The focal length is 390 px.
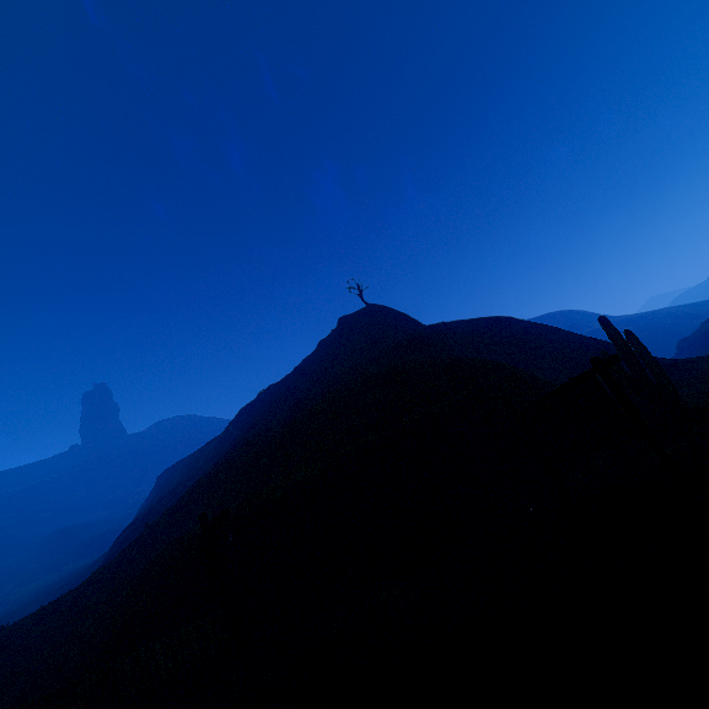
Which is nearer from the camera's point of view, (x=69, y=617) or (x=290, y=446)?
(x=290, y=446)

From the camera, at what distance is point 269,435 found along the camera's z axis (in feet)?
87.0

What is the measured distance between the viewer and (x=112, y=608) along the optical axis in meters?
15.6

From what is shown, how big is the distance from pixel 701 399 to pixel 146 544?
29399 mm

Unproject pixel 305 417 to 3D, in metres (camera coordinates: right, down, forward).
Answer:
(-2.45, 3.15, 19.67)

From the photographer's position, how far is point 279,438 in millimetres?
20682

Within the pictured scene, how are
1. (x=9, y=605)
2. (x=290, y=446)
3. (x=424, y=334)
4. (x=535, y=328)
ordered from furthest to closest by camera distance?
(x=9, y=605) → (x=535, y=328) → (x=424, y=334) → (x=290, y=446)

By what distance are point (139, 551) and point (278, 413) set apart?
15.4 metres

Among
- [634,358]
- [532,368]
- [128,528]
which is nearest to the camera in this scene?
[634,358]

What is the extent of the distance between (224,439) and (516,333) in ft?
130

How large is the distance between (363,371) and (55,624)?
2143cm

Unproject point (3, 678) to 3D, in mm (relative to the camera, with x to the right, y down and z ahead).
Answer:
(-15890, 14688, 18069)

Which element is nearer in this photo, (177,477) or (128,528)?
(128,528)

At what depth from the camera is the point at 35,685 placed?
14.8 meters

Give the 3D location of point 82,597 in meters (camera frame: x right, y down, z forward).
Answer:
(-15.54, 13.95, 22.78)

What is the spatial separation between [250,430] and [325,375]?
8615 millimetres

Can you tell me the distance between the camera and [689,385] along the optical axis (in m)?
21.0

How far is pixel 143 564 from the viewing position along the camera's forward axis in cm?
2395

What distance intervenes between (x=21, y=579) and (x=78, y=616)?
271 feet

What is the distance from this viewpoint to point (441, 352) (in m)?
23.9

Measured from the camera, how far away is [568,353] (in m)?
30.4

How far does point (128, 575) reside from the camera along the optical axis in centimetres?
2188
